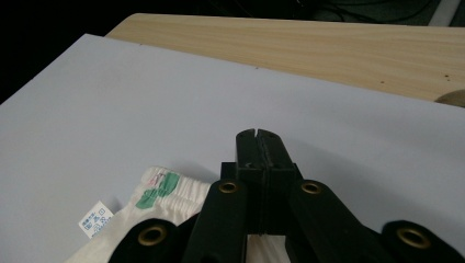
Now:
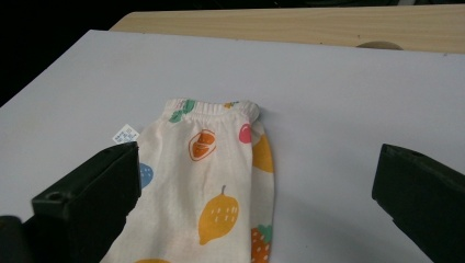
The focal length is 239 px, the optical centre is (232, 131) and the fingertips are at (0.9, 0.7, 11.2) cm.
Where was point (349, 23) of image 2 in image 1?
[425, 53]
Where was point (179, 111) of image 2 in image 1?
[153, 190]
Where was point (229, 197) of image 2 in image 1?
out of view
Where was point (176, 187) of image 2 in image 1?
out of view
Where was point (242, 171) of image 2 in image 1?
out of view
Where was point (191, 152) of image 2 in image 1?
out of view
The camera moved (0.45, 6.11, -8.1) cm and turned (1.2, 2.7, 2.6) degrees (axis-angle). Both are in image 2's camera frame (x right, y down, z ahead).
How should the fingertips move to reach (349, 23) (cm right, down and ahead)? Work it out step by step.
Same point in image 1: (425, 53)
Lens distortion: small
Without the rotation = (425, 53) rotated by (-1.2, -2.7, -2.6) degrees = (402, 53)
Disparity in x = 402 − 349 = 53 px
Pixels from centre = 402 − 232 = 170 px
Depth = (focal length × move right − pixels from centre × move ahead) ÷ disparity = (239 × 0.45 − 170 × (-8.1)) ÷ 53 = (107.55 − (-1377)) ÷ 53 = 1484.55 ÷ 53 = 28.0 cm
Right of the camera ≈ 13.9 cm
Down from the camera ≈ -12.8 cm
From the fingertips = (right, down, depth) − fingertips = (13.9, -12.8, 28.0) − (0.9, 0.7, 11.2) = (13.0, -13.5, 16.8) cm
Between the fingers? no
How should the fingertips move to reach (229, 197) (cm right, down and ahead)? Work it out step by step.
Same point in image 1: out of view, so can't triangulate
Depth ≈ 16.2 cm
Right of the camera = (x − centre x) × depth ÷ focal length = (229 − 232) × 16.2 ÷ 239 = -0.2 cm
Down from the camera = (y − centre y) × depth ÷ focal length = (197 − 131) × 16.2 ÷ 239 = 4.5 cm
From the fingertips = (right, down, depth) − fingertips = (-0.2, 4.5, 16.2) − (0.9, 0.7, 11.2) = (-1.1, 3.8, 5.0) cm
Between the fingers? no
